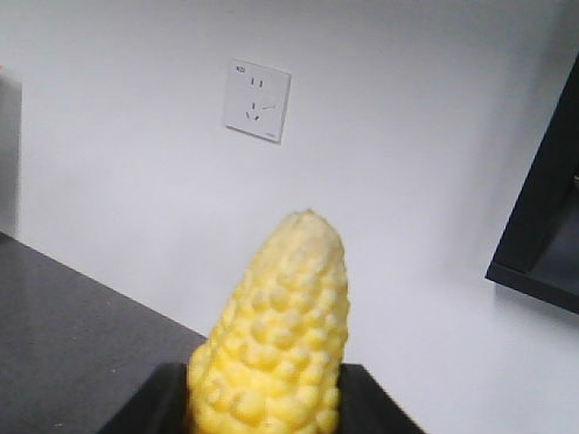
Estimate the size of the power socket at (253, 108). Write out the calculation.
True size ≈ 8.6 cm
Endpoints: (249, 133), (260, 66)
Size in the image = √((260 - 249)² + (133 - 66)²) = 68 px
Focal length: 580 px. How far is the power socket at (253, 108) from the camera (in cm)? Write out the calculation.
Distance from the camera = focal length · true size / size in the image = 580 · 8.6 / 68 = 73.4 cm
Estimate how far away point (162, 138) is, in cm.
85.2
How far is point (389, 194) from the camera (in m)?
0.70
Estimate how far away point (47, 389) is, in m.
0.81
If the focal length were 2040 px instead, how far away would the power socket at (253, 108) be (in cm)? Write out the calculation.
Distance from the camera = focal length · true size / size in the image = 2040 · 8.6 / 68 = 258.0 cm
